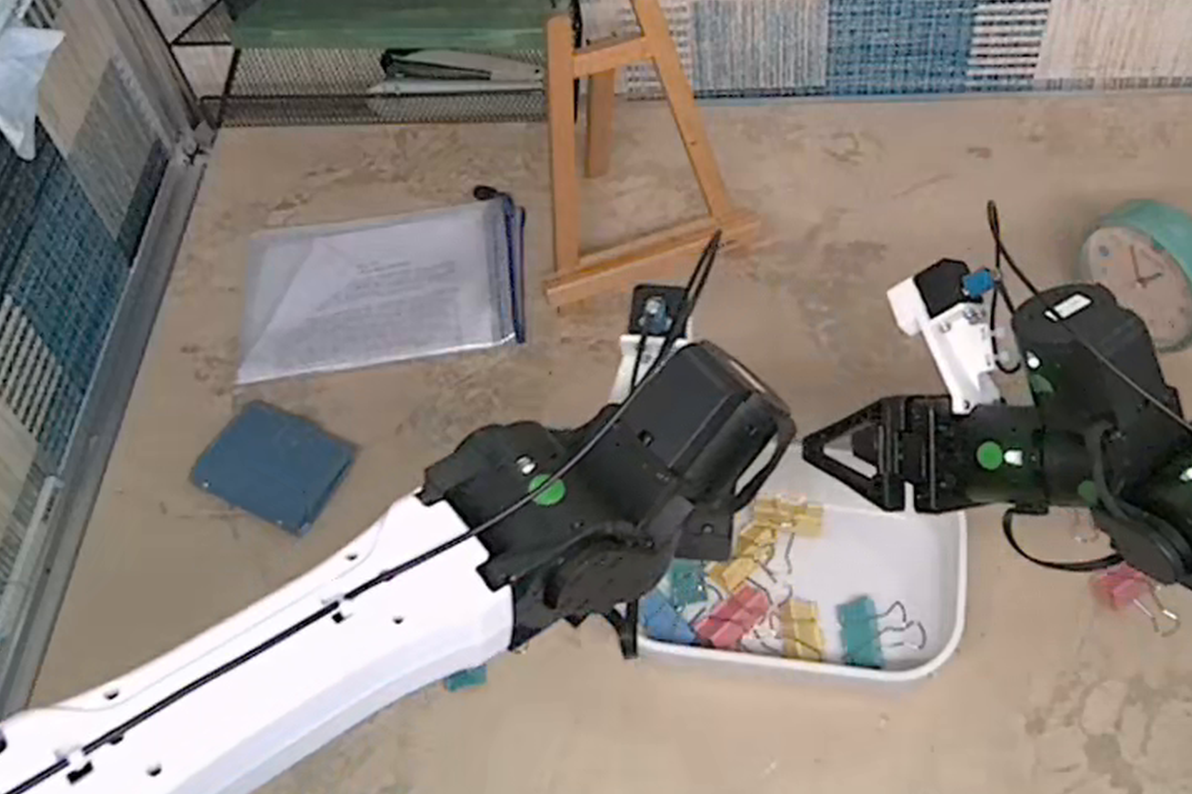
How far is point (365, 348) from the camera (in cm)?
104.6
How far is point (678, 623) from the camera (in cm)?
88.7
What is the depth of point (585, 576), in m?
0.52
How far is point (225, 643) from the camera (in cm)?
46.1
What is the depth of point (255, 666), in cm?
45.8
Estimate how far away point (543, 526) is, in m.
0.51
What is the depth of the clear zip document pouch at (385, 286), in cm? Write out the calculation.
Physical size ≈ 24.3 cm
Opposite edges: (245, 309), (525, 263)
Size in the image = √((525 - 245)² + (309 - 263)²) = 284 px
Focal length ≈ 1260 px
Distance from the camera = focal length · physical size / size in the image = 1260 · 24.3 / 284 = 107.8 cm
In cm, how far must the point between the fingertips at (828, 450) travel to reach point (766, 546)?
16.4
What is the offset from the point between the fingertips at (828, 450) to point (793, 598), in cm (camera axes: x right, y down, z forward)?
-1.8, 12.6, 10.6
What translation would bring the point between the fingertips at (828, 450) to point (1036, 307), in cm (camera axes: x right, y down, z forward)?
10.4, -10.0, -12.5
